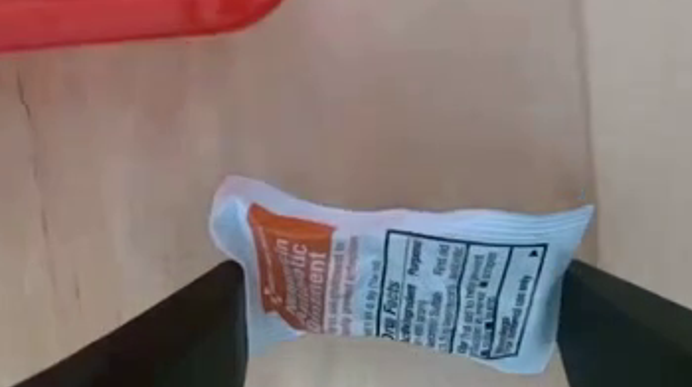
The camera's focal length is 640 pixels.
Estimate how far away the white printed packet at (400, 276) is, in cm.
10.2
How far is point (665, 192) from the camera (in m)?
0.127
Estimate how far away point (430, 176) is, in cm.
12.2
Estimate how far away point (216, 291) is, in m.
0.091
